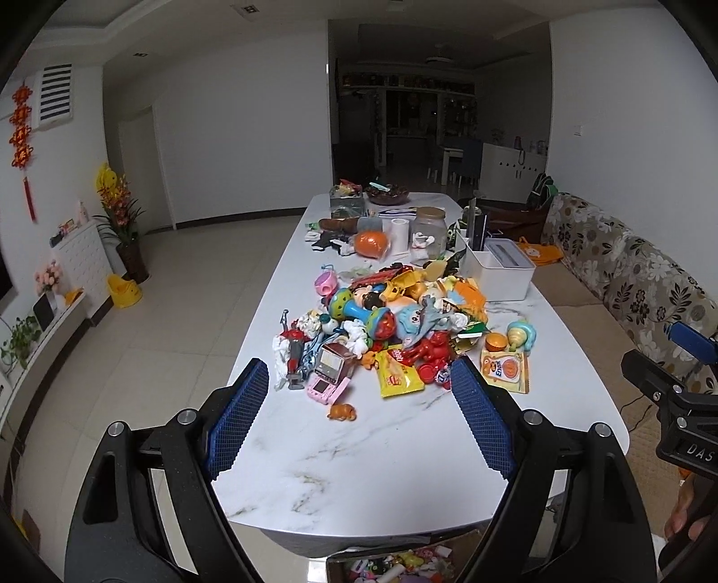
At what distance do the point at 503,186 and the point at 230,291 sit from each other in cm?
373.4

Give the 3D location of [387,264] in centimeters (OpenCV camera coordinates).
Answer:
(8.0, -8.3, 83.7)

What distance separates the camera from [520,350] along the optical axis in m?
0.52

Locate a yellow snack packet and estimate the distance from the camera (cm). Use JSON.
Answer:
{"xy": [397, 381], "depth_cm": 45.5}

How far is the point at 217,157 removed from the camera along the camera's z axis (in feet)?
9.58

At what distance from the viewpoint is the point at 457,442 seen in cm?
37.4

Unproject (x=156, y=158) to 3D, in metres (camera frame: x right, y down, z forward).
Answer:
(-2.866, -1.864, 2.744)

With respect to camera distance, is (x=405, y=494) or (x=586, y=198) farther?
(x=586, y=198)

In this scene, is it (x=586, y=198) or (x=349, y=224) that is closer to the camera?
(x=349, y=224)

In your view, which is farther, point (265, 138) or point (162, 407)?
point (265, 138)

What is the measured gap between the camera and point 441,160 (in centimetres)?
519.4

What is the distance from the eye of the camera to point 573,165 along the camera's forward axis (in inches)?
63.82

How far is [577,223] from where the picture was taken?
1.45 metres

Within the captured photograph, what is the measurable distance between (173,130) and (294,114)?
5.605ft

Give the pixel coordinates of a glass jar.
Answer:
[429,231]

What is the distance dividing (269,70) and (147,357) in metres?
3.24

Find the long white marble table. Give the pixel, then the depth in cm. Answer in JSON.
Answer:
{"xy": [373, 467], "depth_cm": 35.0}

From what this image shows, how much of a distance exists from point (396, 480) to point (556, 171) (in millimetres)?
2693

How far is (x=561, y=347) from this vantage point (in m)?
0.52

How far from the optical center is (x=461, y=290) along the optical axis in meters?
0.58

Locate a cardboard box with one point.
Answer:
(395, 563)

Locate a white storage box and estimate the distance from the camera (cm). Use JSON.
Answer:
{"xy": [498, 269], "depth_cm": 61.6}
